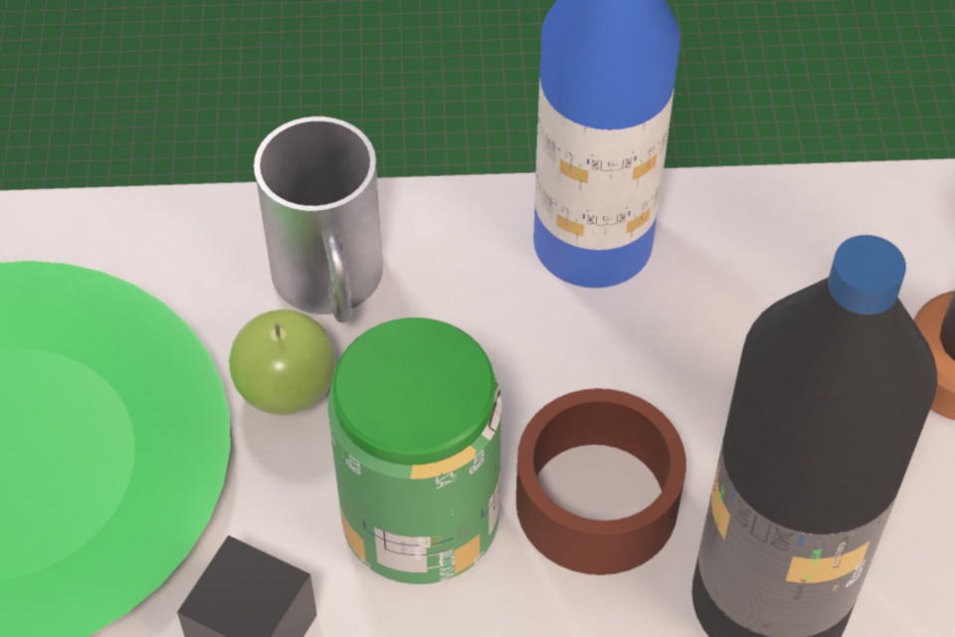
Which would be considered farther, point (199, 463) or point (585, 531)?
point (199, 463)

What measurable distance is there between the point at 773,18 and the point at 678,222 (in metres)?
1.02

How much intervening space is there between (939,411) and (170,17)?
1280mm

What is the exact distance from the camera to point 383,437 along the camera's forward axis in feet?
2.97

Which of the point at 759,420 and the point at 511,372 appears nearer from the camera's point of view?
the point at 759,420

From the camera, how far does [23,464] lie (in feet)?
3.47

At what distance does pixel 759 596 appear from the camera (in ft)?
3.04

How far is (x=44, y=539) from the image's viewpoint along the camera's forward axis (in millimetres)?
1030

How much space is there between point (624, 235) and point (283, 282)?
209 mm

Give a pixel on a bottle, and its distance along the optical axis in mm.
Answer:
(814,451), 805 mm

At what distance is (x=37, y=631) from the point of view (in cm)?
98.7

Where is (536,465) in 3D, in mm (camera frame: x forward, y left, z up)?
(1044, -34, -84)

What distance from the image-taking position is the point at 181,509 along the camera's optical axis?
103.1cm

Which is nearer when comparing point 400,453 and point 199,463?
point 400,453

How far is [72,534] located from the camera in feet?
3.39

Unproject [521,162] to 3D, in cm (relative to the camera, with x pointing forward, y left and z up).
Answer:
(199.2, -4.8, 17.0)

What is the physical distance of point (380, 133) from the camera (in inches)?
79.36

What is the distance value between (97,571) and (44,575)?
0.03 m
